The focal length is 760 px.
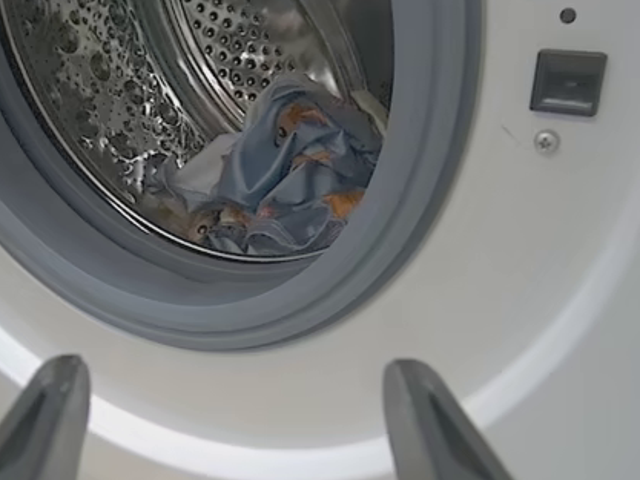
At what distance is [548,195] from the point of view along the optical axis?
285 mm

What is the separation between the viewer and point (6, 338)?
44.9 cm

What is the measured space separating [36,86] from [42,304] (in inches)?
5.28

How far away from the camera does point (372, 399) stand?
1.178 ft

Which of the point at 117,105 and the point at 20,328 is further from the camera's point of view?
the point at 117,105

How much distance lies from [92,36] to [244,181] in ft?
0.728

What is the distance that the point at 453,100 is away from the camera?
28.0 cm

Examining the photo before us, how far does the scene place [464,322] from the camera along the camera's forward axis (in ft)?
1.051

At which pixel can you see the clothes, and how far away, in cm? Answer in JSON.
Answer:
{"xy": [286, 175], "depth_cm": 47.7}

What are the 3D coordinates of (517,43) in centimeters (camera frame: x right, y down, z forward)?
(6.3, -6.4, 26.7)

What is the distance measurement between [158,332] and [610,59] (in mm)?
247

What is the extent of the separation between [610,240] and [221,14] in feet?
1.528

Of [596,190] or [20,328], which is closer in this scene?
[596,190]

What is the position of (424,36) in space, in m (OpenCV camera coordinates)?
(0.034, -0.069, 0.272)

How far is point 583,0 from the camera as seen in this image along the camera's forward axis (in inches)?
9.99

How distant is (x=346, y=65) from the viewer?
2.105 ft

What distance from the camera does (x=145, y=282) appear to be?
41.1cm
